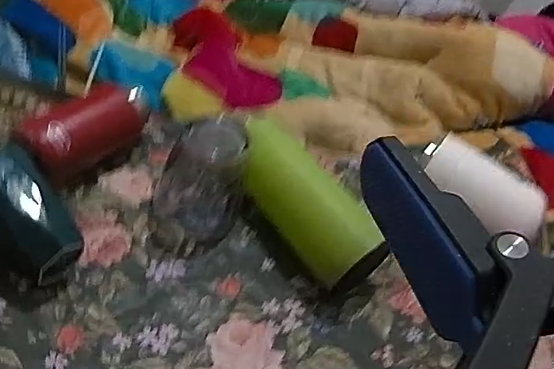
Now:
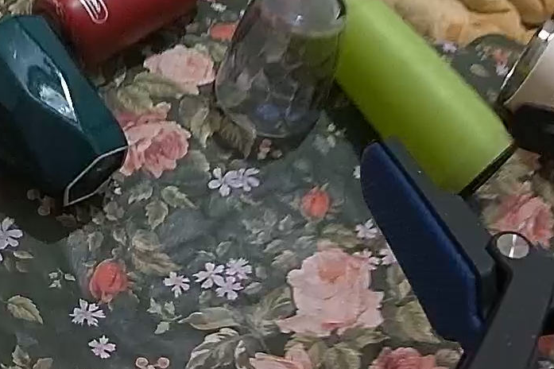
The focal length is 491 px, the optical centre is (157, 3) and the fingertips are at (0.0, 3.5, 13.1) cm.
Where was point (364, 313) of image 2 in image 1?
[268, 366]
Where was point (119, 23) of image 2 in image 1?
[78, 152]
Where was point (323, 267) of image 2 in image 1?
[234, 333]
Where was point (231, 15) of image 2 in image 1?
[166, 144]
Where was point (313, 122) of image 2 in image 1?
[230, 226]
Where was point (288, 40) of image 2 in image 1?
[203, 169]
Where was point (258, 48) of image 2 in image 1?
[182, 174]
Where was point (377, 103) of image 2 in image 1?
[279, 211]
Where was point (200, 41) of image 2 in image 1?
[143, 163]
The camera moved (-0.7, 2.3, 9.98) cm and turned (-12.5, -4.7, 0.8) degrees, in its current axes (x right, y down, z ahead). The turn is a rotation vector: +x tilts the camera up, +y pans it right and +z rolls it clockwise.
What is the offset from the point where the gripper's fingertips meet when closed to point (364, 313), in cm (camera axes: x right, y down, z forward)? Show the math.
In image 1: (268, 366)
Lens distortion: too large to triangulate
Depth by eye ~ 20.4 cm
Right of the camera ~ 10.9 cm
Down from the camera ~ 16.4 cm
From the fingertips = (right, down, depth) - fingertips = (10.9, 16.4, 20.4) - (0.0, 3.5, 13.1) = (10.9, 12.9, 7.3) cm
Between the fingers? no
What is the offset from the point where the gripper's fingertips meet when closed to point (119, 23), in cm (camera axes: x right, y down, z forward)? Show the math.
In image 1: (78, 152)
Lens distortion: too large to triangulate
Depth by eye ~ 30.7 cm
Right of the camera = (x - centre x) * depth / focal length = (119 - 157) * 30.7 / 491 = -2.4 cm
Down from the camera = (y - centre y) * depth / focal length = (23 - 3) * 30.7 / 491 = 1.3 cm
From the fingertips = (right, down, depth) - fingertips = (-2.4, 1.3, 30.7) - (0.0, 3.5, 13.1) = (-2.4, -2.2, 17.6) cm
Between the fingers? no
